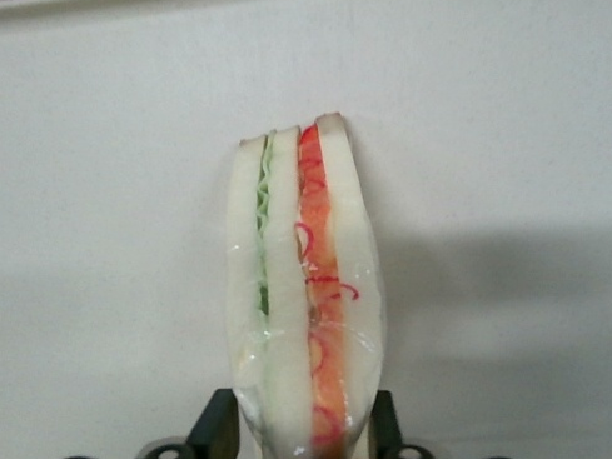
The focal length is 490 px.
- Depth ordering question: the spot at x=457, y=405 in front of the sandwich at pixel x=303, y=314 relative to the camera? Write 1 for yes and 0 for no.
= 0
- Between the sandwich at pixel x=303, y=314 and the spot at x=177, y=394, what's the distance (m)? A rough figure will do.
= 0.13
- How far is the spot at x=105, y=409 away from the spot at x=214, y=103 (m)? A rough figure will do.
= 0.16
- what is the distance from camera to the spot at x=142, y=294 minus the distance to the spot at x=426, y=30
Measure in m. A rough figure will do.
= 0.04
